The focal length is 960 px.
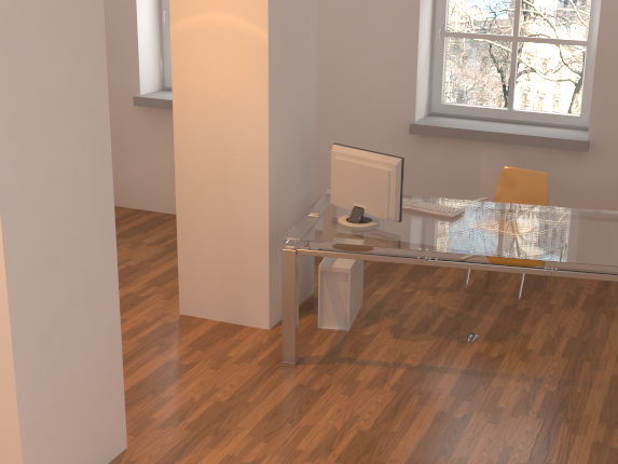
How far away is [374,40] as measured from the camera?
718cm

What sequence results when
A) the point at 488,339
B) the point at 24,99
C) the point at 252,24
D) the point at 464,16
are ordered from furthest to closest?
the point at 464,16, the point at 488,339, the point at 252,24, the point at 24,99

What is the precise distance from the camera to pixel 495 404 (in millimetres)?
5013

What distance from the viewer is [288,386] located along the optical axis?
522 centimetres

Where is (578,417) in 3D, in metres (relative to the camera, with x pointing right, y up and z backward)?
(1.40, -0.96, -4.87)

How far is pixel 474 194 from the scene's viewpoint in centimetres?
719

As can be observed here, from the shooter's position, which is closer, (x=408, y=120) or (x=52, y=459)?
(x=52, y=459)

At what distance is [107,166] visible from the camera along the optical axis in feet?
13.7

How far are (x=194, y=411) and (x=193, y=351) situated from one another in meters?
0.74

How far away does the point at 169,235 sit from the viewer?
7754 millimetres

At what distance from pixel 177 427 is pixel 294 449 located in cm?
62

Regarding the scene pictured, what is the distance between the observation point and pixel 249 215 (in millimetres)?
5785

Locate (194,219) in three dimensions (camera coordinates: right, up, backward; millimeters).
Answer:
(-697, 76, -5951)

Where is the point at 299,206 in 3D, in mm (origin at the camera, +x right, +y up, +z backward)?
(-59, 162, -6139)

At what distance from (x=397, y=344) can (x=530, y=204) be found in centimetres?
153

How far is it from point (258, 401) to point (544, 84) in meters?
5.04

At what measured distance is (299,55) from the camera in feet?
19.2

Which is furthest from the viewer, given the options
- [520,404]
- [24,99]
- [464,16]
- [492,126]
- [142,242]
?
[464,16]

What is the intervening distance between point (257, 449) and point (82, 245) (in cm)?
130

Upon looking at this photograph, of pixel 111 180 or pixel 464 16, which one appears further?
pixel 464 16

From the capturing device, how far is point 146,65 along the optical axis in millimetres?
8154

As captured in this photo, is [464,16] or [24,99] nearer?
[24,99]

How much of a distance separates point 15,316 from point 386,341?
8.53 feet
